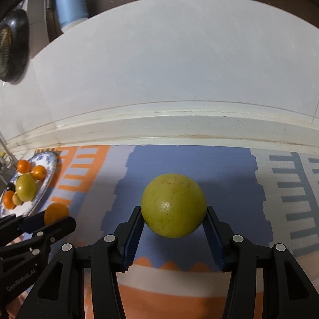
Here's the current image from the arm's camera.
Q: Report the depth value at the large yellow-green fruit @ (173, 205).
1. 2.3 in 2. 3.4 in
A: 2.
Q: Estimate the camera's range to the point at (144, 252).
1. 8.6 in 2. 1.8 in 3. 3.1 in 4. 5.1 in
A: 4.
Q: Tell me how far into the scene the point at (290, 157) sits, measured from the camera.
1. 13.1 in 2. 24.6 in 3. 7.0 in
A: 3.
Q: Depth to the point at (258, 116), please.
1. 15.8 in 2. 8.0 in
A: 2.
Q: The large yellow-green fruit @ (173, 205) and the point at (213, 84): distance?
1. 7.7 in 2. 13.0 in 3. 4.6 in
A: 1.
